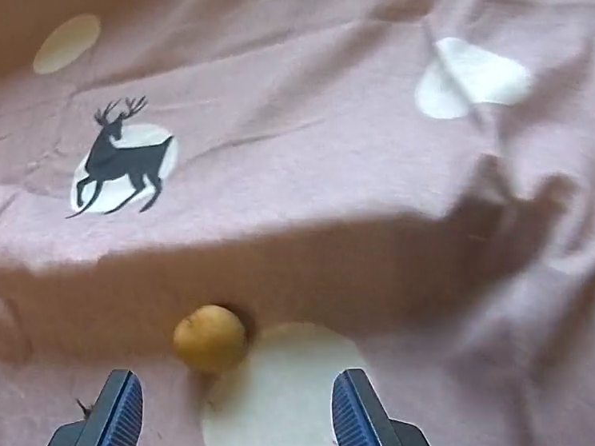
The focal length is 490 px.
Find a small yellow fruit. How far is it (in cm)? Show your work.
Position in the image: (210, 342)
Opposite edges: (183, 361), (241, 320)
Size in pixels = sqrt((241 - 183)**2 + (361 - 320)**2) = 71 px
Physical size ~ 2.8 cm
Depth = focal length * physical size / size in pixels = 490 * 2.8 / 71 = 19.3 cm
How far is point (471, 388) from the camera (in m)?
0.158
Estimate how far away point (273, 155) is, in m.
0.241
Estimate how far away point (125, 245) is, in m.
0.203
